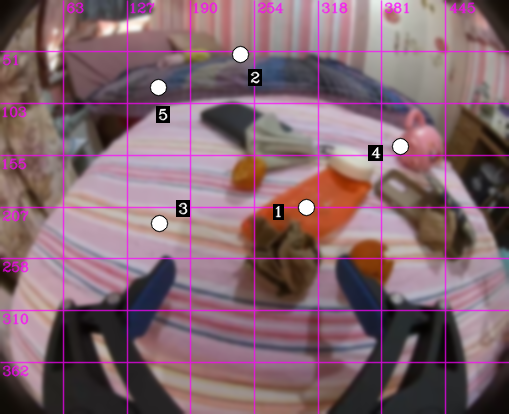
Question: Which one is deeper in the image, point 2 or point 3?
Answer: Point 2.

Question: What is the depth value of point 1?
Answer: 17.9 centimetres.

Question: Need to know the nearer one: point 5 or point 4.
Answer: Point 4.

